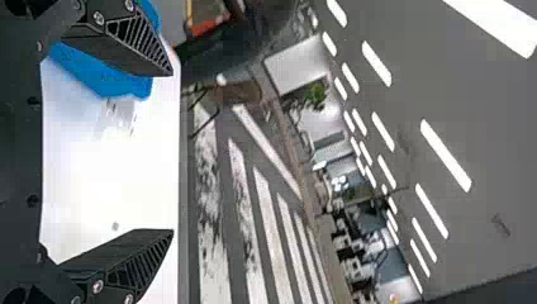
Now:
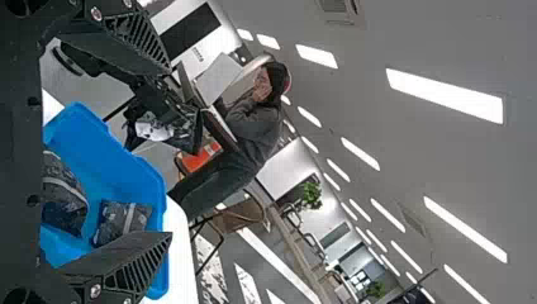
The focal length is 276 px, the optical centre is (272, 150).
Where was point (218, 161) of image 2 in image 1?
[223, 29]
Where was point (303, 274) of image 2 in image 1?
[289, 164]
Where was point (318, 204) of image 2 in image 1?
[321, 107]
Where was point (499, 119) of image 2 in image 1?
[528, 52]
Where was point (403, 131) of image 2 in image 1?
[428, 48]
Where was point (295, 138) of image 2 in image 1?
[316, 33]
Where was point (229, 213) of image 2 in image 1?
[230, 90]
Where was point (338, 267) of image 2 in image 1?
[323, 169]
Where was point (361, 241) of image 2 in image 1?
[352, 151]
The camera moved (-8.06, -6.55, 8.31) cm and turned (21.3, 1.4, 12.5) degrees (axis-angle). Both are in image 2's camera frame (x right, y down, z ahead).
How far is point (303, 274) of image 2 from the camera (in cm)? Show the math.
Same point in image 1: (289, 164)
Lens distortion: small
Corrected for the turn = (289, 164) rotated by (-21.3, -1.4, -12.5) degrees = (298, 269)
Shift in x = 298 - 303 = -5 px, too small to triangulate
Depth: about 622.8 cm
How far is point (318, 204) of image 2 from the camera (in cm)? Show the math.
Same point in image 1: (321, 107)
Lens distortion: small
Corrected for the turn = (321, 107) rotated by (-21.3, -1.4, -12.5) degrees = (315, 201)
Shift in x = 315 - 318 = -3 px, too small to triangulate
Depth: about 771.4 cm
